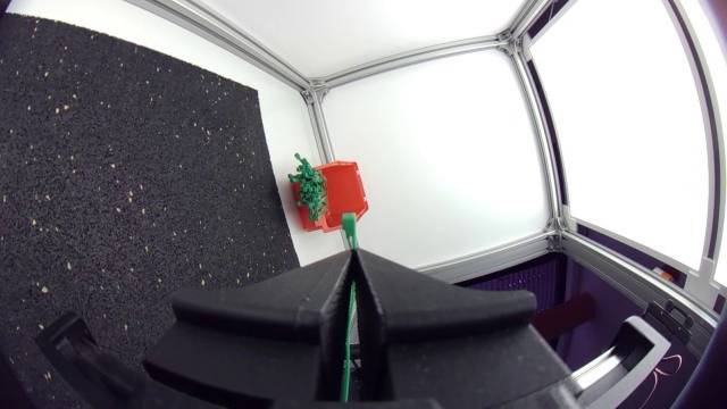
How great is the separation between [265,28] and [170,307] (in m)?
0.54

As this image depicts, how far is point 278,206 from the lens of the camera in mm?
486

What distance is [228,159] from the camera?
1.203ft

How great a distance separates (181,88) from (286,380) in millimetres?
378

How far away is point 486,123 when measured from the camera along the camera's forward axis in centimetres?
76.0

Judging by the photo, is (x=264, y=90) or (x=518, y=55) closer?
(x=264, y=90)

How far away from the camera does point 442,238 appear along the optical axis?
32.65 inches

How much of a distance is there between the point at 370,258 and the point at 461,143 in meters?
0.80

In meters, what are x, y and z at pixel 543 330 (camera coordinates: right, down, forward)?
(1.913, 1.452, 1.741)

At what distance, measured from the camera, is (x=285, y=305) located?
4.2cm

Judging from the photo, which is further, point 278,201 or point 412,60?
point 412,60

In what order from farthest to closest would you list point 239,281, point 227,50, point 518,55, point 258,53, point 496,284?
point 496,284 > point 518,55 > point 258,53 > point 227,50 > point 239,281

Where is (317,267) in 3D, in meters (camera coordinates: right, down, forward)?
(-0.011, 0.025, 0.076)

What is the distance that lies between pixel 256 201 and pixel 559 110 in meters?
0.86

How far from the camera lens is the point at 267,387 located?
2.5 cm

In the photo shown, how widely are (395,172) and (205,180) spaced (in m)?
0.64

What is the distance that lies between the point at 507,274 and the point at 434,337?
9.677ft

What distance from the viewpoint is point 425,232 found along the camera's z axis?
0.84m

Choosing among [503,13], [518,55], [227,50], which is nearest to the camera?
[227,50]

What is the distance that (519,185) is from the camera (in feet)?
2.47

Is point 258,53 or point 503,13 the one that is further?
point 503,13

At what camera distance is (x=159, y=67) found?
24.0 centimetres

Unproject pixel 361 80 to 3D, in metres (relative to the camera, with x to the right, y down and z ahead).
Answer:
(0.031, -0.361, 0.834)
